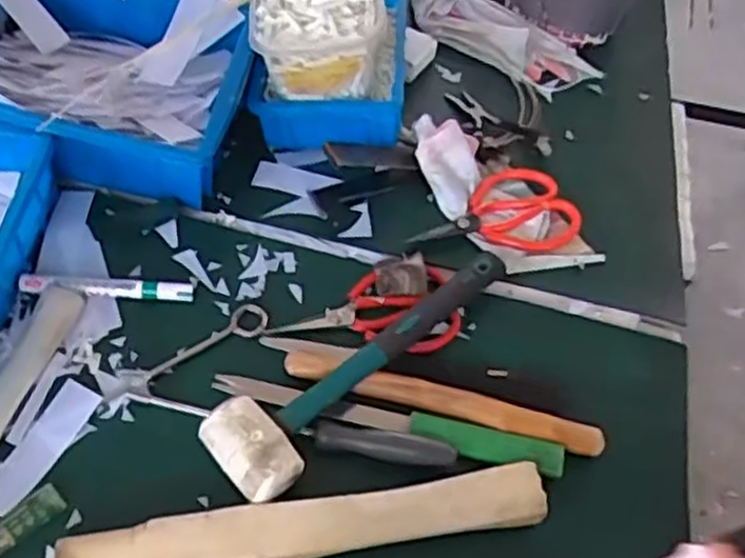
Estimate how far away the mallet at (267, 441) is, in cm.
62.0
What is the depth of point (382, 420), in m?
0.603
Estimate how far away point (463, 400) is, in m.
0.607
